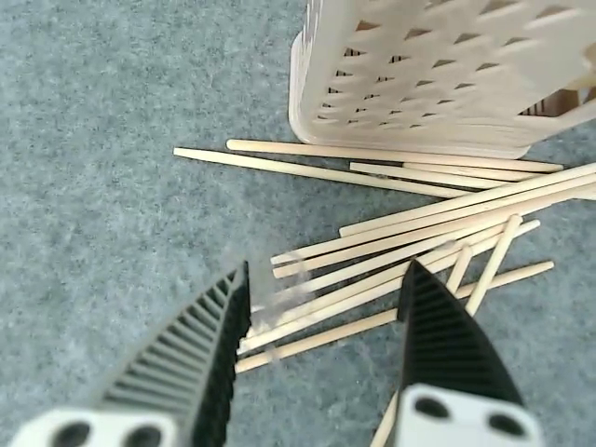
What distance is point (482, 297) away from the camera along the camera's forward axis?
0.693 feet

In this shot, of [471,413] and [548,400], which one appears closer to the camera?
[471,413]

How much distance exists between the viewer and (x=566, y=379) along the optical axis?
21.0 cm

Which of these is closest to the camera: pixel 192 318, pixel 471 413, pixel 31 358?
pixel 471 413

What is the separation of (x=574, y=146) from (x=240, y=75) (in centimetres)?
17.7

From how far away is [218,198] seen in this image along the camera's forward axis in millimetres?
212

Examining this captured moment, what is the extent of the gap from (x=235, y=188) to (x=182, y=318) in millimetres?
115

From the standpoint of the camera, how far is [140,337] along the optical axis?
0.677 feet

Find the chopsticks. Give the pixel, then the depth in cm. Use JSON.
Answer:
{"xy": [418, 233], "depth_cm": 20.6}

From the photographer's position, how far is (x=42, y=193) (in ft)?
0.688

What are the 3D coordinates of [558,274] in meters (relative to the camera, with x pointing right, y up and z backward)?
(0.132, -0.024, -0.213)

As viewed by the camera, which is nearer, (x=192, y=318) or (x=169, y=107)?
(x=192, y=318)

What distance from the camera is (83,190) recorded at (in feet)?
0.690

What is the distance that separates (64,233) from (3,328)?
54 mm

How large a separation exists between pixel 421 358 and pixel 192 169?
15.7cm

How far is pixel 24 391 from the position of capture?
0.203 m

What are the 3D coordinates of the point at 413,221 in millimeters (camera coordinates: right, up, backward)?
(57, 3, -206)

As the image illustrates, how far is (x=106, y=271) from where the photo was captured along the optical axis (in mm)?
208
